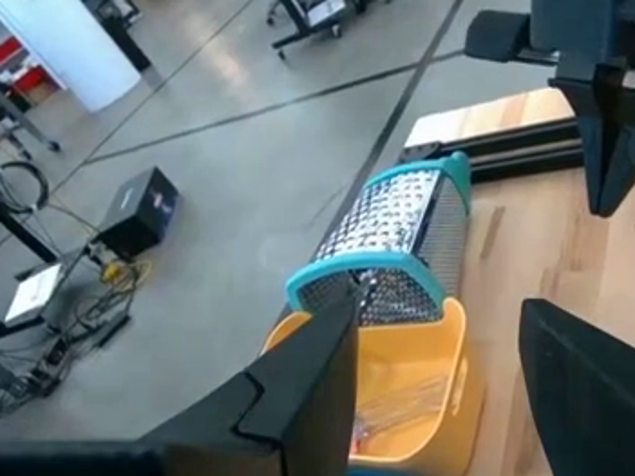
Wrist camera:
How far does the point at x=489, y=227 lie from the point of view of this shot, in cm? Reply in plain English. From the lens, the point at x=489, y=227 is about 62.5 cm away.
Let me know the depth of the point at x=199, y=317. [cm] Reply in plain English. The distance between the lens and the point at x=199, y=317 is 251.3 cm.
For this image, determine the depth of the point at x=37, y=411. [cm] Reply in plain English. Seen from the camera, the point at x=37, y=411 lies at a depth of 268.3 cm.
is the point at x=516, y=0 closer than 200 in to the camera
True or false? True.
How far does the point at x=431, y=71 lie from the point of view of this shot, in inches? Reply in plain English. From the viewpoint of this photo, the point at x=431, y=71 is 116.4 in away.
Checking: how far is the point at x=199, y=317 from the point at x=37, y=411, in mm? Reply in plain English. The estimated distance from the point at x=37, y=411 to the point at x=199, y=317 is 844 mm.
